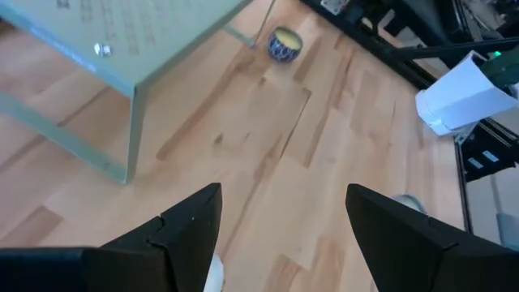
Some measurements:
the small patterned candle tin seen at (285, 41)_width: 6 centimetres
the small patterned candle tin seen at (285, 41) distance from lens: 45 centimetres
